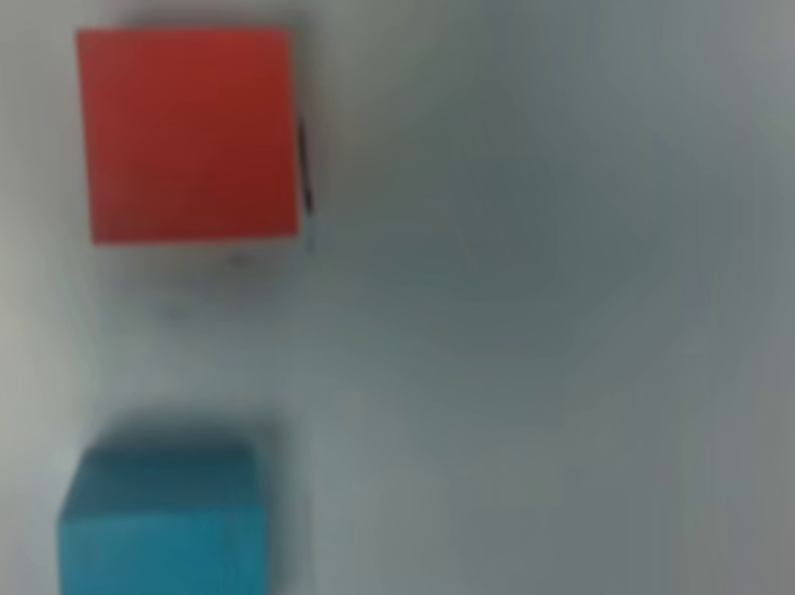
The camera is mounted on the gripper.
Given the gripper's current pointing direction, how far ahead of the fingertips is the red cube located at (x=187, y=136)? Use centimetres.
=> Around 10.5 cm.
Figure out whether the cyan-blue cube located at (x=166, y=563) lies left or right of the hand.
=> Left.
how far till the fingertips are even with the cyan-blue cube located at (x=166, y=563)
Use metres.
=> Around 0.078 m.
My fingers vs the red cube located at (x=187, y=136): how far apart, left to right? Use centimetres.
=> 2.8 cm to the left.
